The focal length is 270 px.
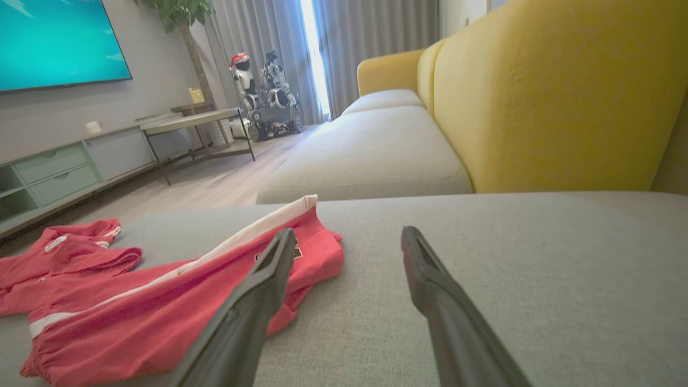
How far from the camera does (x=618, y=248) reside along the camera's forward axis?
0.257 meters

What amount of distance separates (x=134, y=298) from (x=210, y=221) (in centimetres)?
24.9

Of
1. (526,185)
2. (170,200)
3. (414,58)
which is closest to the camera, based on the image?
(526,185)

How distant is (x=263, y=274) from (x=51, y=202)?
2.410 metres

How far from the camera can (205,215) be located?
1.678ft

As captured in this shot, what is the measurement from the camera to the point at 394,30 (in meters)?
3.159

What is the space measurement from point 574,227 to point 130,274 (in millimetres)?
498

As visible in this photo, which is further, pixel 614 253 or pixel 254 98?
pixel 254 98

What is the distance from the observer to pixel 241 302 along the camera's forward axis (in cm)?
7.5

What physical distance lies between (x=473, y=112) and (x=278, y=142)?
2723 millimetres

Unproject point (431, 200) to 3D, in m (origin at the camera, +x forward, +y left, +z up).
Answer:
(0.420, -0.139, 0.023)

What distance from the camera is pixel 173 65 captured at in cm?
298.3

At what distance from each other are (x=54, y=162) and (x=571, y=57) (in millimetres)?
2574

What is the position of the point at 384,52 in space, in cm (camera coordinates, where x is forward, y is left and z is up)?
(328.7, -49.9, 202.7)

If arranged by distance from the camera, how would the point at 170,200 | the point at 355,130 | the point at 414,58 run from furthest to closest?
the point at 414,58
the point at 170,200
the point at 355,130

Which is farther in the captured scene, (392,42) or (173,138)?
(392,42)

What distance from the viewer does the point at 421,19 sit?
3052mm

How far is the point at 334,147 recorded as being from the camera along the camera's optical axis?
2.789ft

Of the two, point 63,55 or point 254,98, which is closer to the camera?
point 63,55

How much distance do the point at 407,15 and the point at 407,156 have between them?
3.288 m

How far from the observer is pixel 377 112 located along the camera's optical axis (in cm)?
143.2

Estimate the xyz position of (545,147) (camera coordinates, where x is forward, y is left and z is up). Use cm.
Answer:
(47.7, -37.1, 12.5)

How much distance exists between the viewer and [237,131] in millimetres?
3591
